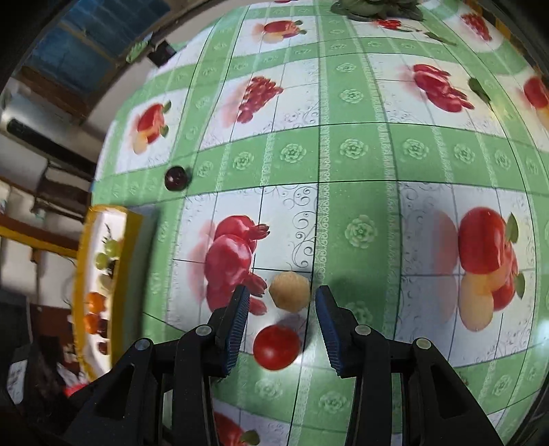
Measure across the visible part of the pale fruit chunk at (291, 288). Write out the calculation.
True span ≈ 2.6 cm
Edges: (282, 309), (298, 274)
Span in pixels = √((298 − 282)² + (309 − 274)²) = 38 px
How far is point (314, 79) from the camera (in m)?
0.187
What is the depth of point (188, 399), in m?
0.043
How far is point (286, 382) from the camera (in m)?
0.130
